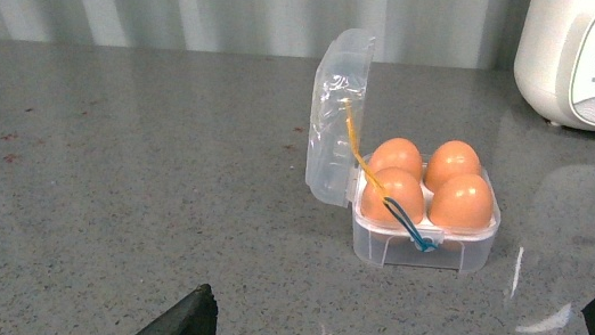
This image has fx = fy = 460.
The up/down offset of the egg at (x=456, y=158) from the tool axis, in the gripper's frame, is 0.07 meters down.
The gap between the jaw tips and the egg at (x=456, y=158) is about 0.24 meters.
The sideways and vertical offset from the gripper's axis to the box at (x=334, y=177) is 0.03 meters left and 0.06 meters down.
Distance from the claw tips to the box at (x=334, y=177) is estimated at 0.20 meters.
